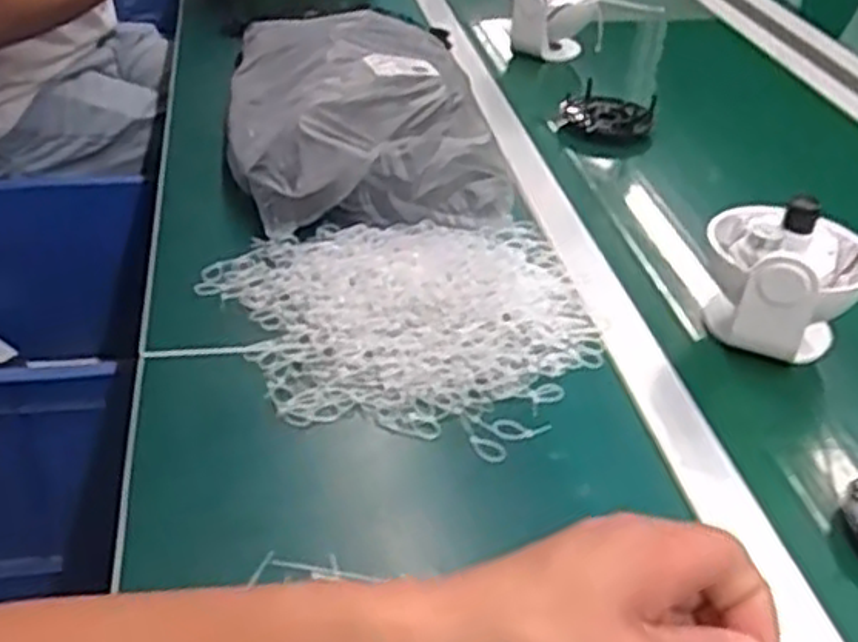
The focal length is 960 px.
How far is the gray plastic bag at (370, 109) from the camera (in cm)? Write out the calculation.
Edges: (225, 157), (504, 157)
Real span ≈ 27.9 cm
Span in pixels = 504 − 225 = 279 px
Distance from the camera = focal length × real span ÷ span in pixels = 960 × 27.9 ÷ 279 = 96.0 cm
